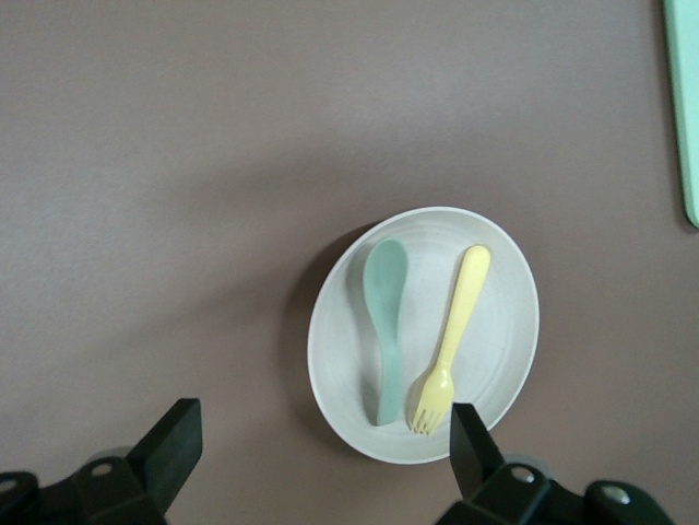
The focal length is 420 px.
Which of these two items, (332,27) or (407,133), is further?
(407,133)

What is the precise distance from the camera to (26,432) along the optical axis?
10.16 inches

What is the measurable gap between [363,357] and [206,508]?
0.156m

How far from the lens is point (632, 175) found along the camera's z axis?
0.409m

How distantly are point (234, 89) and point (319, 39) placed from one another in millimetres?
70

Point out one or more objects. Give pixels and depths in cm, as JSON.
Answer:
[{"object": "yellow fork", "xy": [450, 338], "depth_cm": 34.5}, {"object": "small off-white plate", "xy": [504, 317], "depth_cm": 36.3}, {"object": "teal spoon", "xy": [383, 325], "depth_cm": 31.4}]

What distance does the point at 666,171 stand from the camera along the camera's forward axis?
1.393ft

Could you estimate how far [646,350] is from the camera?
17.56 inches

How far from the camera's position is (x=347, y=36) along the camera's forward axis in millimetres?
298

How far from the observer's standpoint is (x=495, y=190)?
35.7 centimetres

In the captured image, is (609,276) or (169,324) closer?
(169,324)

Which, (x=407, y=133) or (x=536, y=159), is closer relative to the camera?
(x=407, y=133)

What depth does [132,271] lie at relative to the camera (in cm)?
26.8

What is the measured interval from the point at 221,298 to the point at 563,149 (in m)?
0.317

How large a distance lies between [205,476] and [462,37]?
1.250 feet

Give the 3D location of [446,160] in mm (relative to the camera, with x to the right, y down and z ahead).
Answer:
(74, -85, 338)

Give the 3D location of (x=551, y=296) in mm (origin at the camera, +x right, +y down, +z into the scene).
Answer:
(184, 28, 392)

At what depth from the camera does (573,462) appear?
0.427 metres
